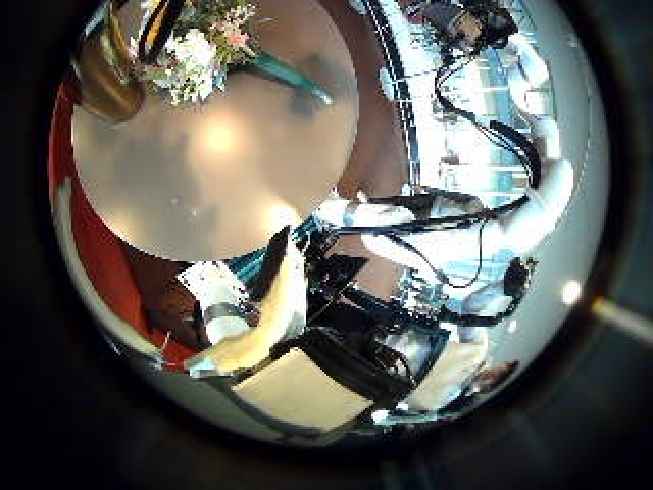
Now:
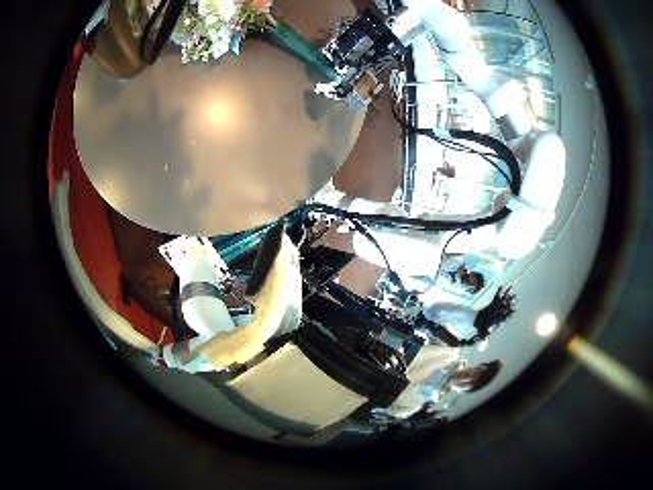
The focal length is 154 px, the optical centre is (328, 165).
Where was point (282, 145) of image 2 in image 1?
[280, 164]
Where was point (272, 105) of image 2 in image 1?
[265, 127]
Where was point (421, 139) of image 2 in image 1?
[421, 133]
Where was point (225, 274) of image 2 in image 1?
[244, 294]
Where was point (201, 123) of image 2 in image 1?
[200, 155]
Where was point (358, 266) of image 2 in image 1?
[377, 269]
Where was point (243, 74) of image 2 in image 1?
[233, 106]
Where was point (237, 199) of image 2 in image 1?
[245, 220]
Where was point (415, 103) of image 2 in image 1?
[408, 98]
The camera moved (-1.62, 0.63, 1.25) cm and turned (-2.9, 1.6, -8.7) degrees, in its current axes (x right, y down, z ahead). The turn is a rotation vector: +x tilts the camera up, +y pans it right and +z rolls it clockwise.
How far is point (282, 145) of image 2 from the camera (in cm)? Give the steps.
Same point in image 1: (280, 164)
Lens distortion: small
Without the rotation = (280, 164) rotated by (2.9, -1.6, 8.7) degrees = (276, 149)
Disparity in x = 276 - 282 = -6 px, too small to triangulate
Estimated depth ~ 35.3 cm
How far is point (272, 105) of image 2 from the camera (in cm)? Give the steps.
Same point in image 1: (265, 127)
Lens distortion: small
Without the rotation = (265, 127) rotated by (2.9, -1.6, 8.7) degrees = (266, 108)
Disparity in x = 266 - 272 = -6 px, too small to triangulate
Estimated depth ~ 31.7 cm
